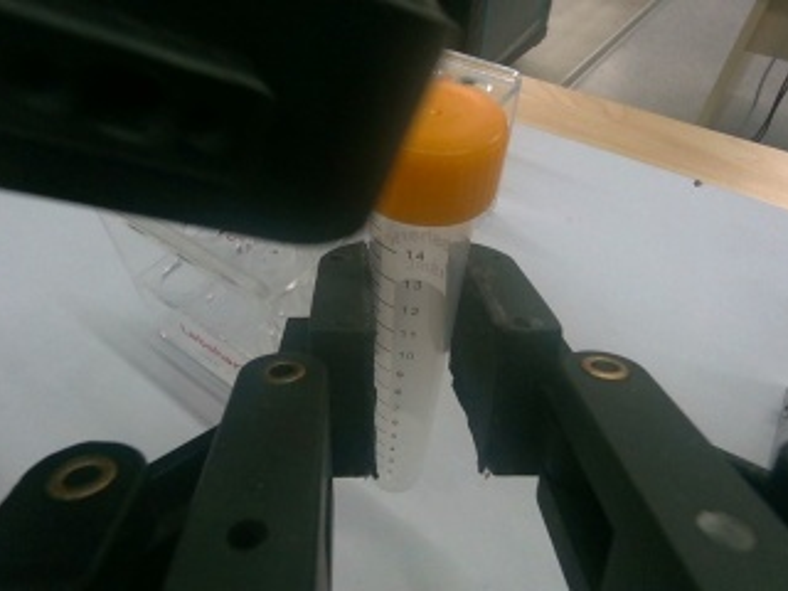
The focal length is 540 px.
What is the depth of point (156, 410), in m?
0.201
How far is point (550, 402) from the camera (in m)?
0.077
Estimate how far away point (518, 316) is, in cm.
7.9
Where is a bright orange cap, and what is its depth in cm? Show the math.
Position in the image: (442, 188)
Opposite edges: (425, 224), (480, 92)
Size in pixels = sqrt((480 - 425)^2 + (224 - 92)^2) = 143 px
Real size: about 1.9 cm
Depth = focal length * real size / size in pixels = 540 * 1.9 / 143 = 7.2 cm
